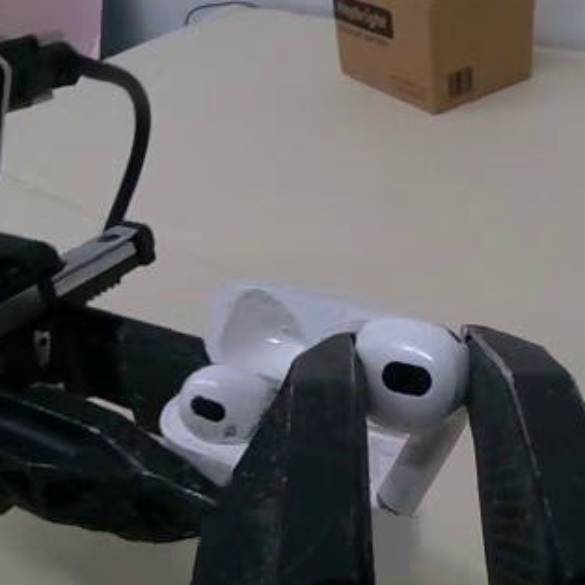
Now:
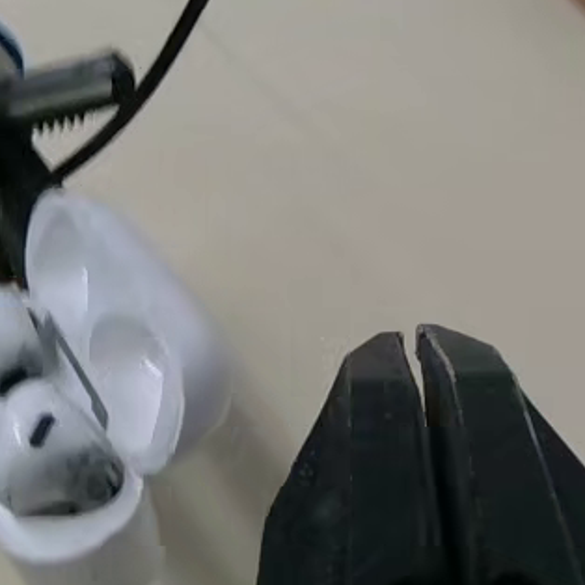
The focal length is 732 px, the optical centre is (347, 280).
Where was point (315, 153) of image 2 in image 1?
[216, 280]
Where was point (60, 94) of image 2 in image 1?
moved
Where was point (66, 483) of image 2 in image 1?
moved
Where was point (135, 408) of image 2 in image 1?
moved
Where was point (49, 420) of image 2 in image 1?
moved
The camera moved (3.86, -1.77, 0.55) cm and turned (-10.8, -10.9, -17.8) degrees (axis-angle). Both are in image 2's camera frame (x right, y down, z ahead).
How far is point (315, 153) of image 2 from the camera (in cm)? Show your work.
Match in image 1: (216, 280)
Lens distortion: small
Without the rotation = (216, 280) rotated by (10.8, 10.9, 17.8) degrees = (381, 124)
Parallax in x = 381 - 315 = 66 px
Pixels from centre = 381 - 347 = 34 px
Depth = (focal length · move right - pixels from centre · move ahead) / parallax = (732 · 3.86 - 34 · 0.55) / 66 = (2825.52 - 18.7) / 66 = 2806.82 / 66 = 42.5 cm
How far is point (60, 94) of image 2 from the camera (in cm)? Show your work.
Match in image 1: it moved, so can't triangulate
Estimated depth ≈ 16.2 cm
